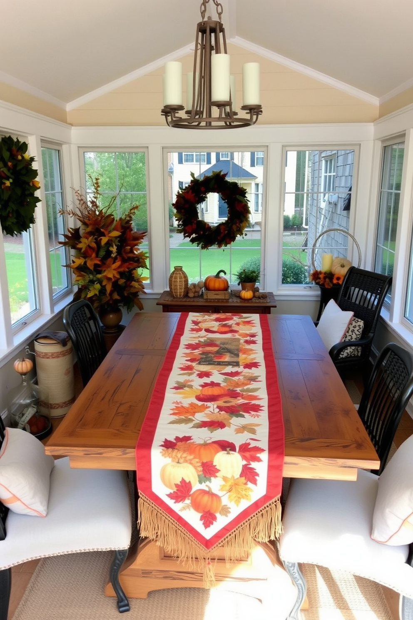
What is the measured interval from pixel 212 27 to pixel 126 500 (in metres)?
2.05

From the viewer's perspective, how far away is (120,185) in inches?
196

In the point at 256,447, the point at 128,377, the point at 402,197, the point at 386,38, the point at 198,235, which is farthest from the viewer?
the point at 198,235

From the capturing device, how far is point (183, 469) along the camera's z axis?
1.80 meters

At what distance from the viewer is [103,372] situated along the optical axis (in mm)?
2518

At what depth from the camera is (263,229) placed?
197 inches

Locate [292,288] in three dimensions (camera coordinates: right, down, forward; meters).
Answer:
(0.88, -0.22, 5.14)

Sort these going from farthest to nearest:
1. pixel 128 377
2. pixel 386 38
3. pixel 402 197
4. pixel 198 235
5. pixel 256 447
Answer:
pixel 198 235, pixel 402 197, pixel 386 38, pixel 128 377, pixel 256 447

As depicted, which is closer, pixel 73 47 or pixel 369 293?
pixel 73 47

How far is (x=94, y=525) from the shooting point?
1925mm

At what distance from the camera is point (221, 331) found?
3.13 meters

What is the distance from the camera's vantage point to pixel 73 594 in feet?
7.10

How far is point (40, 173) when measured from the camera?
3.87m

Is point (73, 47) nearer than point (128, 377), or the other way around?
point (128, 377)

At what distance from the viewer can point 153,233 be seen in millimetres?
5020

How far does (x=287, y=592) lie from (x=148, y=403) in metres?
0.97

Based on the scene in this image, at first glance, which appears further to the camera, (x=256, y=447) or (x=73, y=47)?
(x=73, y=47)

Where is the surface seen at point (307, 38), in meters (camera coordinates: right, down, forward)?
(0.76, -2.04, 3.74)

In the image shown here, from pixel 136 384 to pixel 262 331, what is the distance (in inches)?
41.5

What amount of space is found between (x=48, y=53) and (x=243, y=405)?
2694 mm

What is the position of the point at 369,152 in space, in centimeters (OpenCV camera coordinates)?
(153, -147, 464)

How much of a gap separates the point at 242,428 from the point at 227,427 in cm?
6

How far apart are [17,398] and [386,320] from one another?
2917 millimetres
